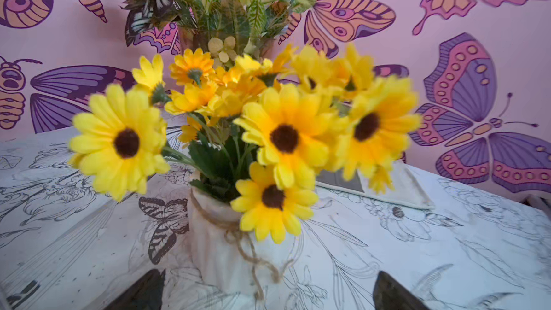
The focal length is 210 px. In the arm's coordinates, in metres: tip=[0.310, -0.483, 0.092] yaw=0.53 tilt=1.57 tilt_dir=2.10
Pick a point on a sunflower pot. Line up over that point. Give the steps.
Sunflower pot: pixel (241, 265)
Going straight down, the gripper lands at: (268, 282)
Offset right in the image ≈ -0.014 m
Offset up in the image ≈ 0.038 m
Image right, in the arm's axes = (cos(yaw), sin(yaw)) = (cos(0.53), sin(0.53)) = (0.863, 0.506)
Image up, in the arm's axes = (-sin(yaw), cos(yaw)) = (-0.506, 0.863)
Move = offset right · image right + offset up · image up = -0.014 · (0.863, 0.506) + 0.038 · (-0.506, 0.863) = (-0.031, 0.026) m
Goal = tip + move = (0.310, -0.483) + (-0.031, 0.026) = (0.279, -0.457) m
Distance to move = √((-0.031)² + 0.026²) = 0.040 m
Already lined up (within 0.02 m)? 0.040 ≥ 0.02, so no
